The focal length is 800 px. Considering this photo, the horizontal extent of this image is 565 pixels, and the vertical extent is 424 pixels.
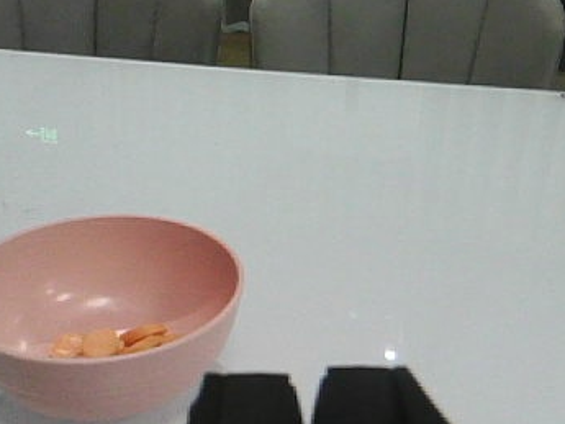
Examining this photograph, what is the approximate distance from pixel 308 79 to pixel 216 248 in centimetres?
51.2

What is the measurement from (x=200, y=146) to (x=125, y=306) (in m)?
0.28

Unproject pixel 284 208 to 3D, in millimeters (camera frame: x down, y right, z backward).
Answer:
(-2, 1, -595)

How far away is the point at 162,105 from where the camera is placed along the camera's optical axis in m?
0.80

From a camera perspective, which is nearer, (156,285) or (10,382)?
(10,382)

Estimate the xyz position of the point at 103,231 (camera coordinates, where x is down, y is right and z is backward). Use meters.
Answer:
(0.011, -0.098, -0.445)

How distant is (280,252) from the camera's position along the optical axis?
1.757ft

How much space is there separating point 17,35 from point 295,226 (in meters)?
1.01

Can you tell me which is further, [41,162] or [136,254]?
[41,162]

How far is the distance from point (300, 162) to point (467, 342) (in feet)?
0.88

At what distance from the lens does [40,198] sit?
0.59 m

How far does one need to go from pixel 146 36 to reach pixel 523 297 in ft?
3.40

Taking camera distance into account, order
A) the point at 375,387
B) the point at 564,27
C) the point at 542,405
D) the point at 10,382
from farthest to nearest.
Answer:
the point at 564,27 → the point at 542,405 → the point at 10,382 → the point at 375,387

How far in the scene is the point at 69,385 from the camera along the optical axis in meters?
0.33

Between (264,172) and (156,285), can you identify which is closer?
(156,285)

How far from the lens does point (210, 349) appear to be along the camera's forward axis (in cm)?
36.1

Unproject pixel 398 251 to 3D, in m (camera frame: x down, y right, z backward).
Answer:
(0.027, 0.079, -0.544)

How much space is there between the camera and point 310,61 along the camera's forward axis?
1.30 metres

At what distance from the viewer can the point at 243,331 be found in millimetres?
453

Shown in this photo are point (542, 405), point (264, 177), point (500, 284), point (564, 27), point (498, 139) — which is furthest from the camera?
point (564, 27)

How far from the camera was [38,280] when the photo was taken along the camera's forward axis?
425mm

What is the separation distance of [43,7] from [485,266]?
3.636 ft

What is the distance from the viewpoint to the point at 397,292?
0.50 m
